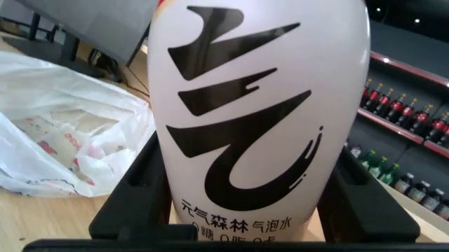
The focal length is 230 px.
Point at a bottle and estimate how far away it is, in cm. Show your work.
Pixel: (381, 109)
Opposite edges: (378, 115), (391, 88)
Span in pixels = √((391 − 378)² + (115 − 88)²) = 30 px
True span ≈ 22.6 cm
Distance from the camera = focal length × true span ÷ span in pixels = 230 × 22.6 ÷ 30 = 173.3 cm
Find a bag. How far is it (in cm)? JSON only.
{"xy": [77, 124], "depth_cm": 46.3}
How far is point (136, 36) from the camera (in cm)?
67.0
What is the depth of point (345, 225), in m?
0.07
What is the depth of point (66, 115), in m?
0.47
